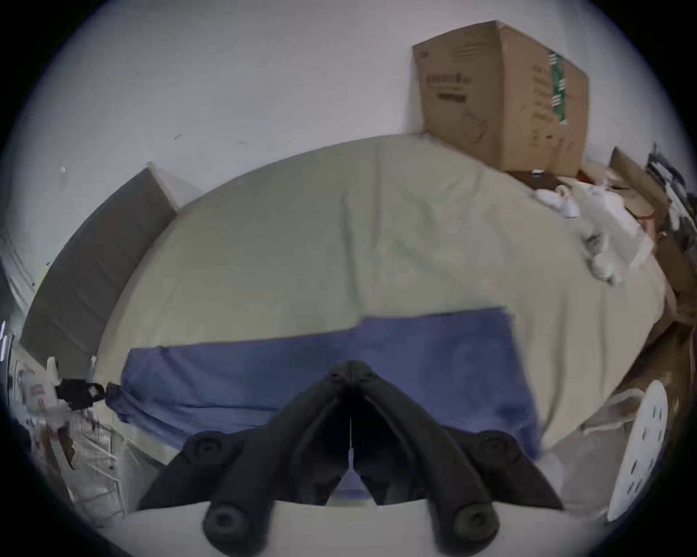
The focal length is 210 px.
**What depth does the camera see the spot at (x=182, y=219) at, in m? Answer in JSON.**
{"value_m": 0.848}

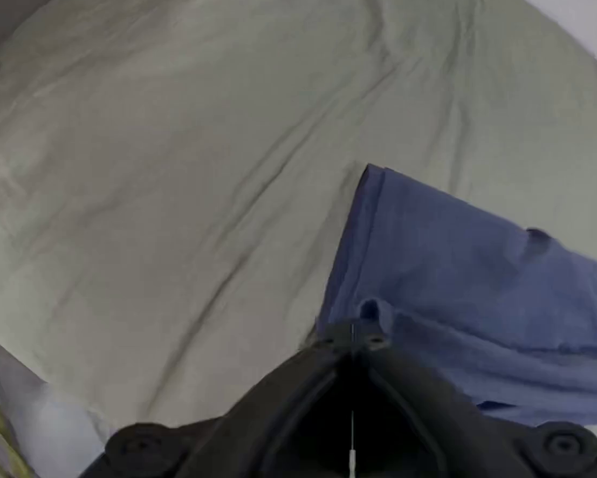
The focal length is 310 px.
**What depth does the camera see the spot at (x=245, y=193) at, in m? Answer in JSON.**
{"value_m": 0.196}

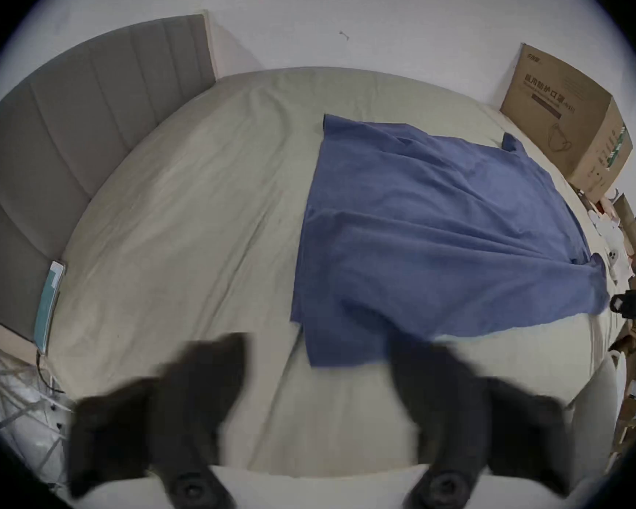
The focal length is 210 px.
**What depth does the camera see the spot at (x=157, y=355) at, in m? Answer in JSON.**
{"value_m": 0.137}

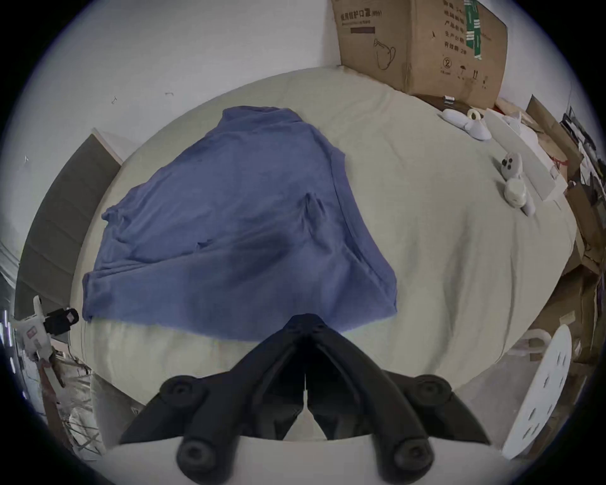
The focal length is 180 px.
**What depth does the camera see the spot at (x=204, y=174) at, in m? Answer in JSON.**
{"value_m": 0.270}

